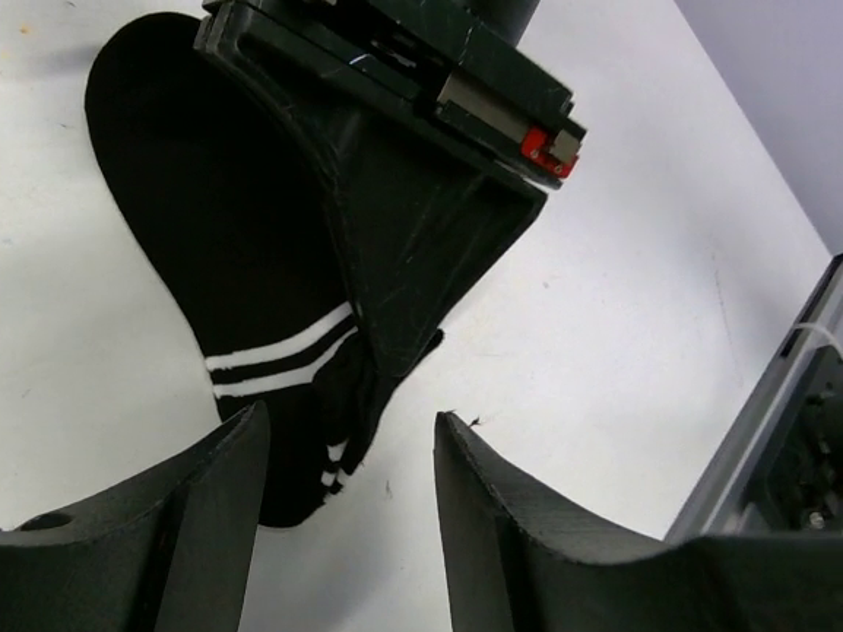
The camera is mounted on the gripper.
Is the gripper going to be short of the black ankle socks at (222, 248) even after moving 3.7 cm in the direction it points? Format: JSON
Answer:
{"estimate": true}
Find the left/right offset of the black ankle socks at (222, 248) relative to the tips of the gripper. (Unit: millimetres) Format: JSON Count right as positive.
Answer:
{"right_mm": -48}
